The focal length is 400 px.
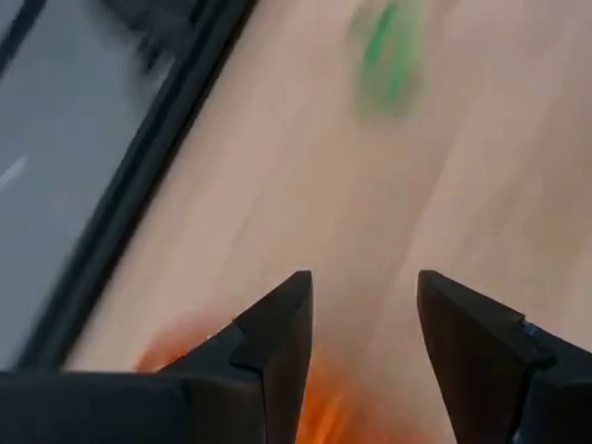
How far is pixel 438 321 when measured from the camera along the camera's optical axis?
8.9 cm

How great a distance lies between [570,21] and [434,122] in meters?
0.108

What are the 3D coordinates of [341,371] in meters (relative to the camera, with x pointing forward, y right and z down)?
(0.221, 0.025, 0.084)

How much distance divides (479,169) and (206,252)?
0.556 feet

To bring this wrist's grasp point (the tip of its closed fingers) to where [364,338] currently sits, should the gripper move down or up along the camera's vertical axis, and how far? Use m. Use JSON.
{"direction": "down", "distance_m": 0.046}

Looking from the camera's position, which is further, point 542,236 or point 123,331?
point 123,331

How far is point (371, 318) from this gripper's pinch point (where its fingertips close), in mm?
123

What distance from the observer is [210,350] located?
6.5 centimetres

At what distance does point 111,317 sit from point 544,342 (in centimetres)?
24.0

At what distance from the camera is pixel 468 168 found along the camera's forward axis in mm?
230

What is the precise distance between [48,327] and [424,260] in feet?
0.705

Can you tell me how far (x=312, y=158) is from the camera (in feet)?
0.801

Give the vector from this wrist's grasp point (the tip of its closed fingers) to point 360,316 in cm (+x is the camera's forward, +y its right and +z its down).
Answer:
(11.7, 1.8, 3.4)

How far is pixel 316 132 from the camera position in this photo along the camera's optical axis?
0.809 feet

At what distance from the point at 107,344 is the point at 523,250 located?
9.76 inches

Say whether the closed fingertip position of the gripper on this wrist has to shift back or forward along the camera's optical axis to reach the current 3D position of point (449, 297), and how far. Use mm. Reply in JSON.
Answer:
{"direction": "back", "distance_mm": 24}

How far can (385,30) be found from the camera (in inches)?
9.86

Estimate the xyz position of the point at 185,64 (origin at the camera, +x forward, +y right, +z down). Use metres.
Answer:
(0.244, -0.065, -0.094)

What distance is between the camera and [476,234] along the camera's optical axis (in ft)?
0.730

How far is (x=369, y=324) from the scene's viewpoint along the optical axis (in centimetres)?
22.3

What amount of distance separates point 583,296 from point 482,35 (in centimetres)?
16.8

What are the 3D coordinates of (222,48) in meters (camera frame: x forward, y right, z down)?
(0.257, -0.046, -0.109)

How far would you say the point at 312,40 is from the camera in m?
0.257

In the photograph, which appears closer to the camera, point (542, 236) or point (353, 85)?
point (542, 236)

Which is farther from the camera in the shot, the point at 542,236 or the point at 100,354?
the point at 100,354
